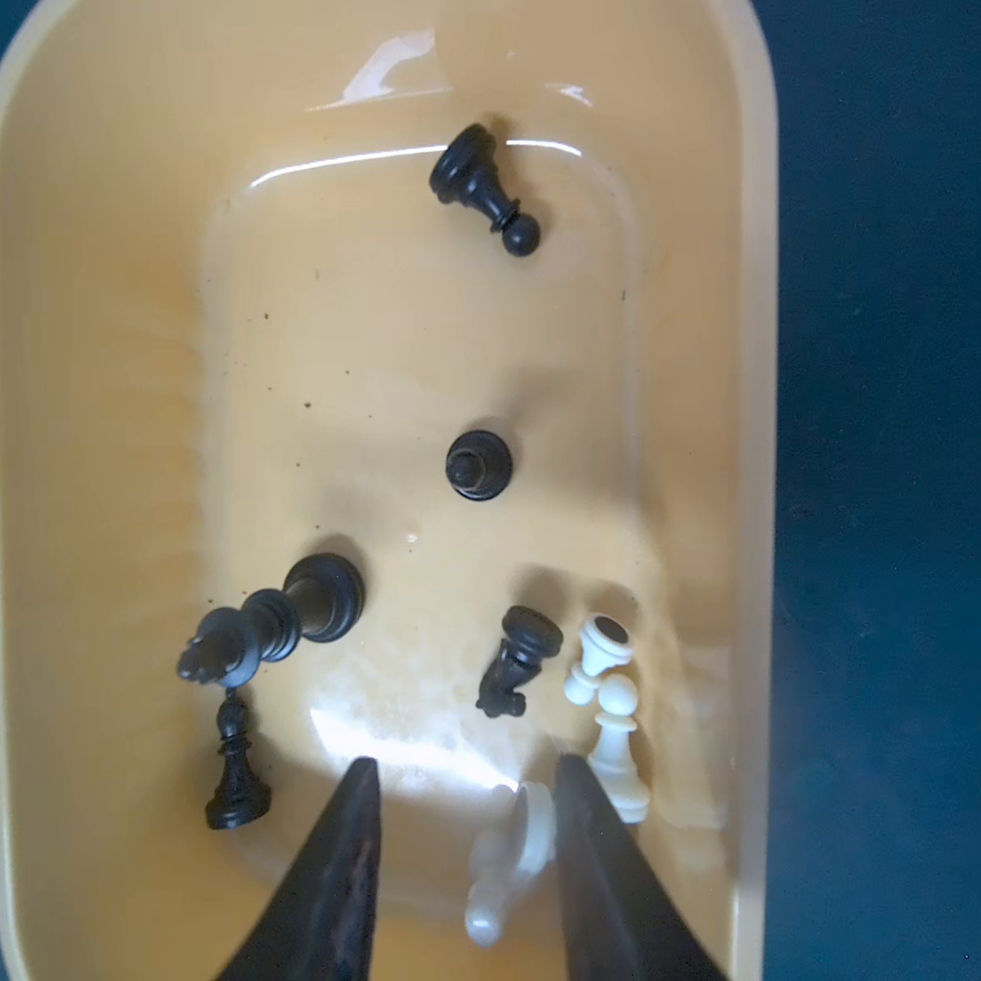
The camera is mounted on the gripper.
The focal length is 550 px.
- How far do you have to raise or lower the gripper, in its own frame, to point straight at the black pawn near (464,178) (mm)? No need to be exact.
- Up 90 millimeters
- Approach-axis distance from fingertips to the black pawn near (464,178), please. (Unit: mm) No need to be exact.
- Around 104 millimeters
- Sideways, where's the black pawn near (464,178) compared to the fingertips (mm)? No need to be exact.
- Right 3 millimeters
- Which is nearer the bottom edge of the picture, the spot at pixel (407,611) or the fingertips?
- The fingertips
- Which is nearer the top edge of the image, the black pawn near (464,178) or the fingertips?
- The black pawn near (464,178)
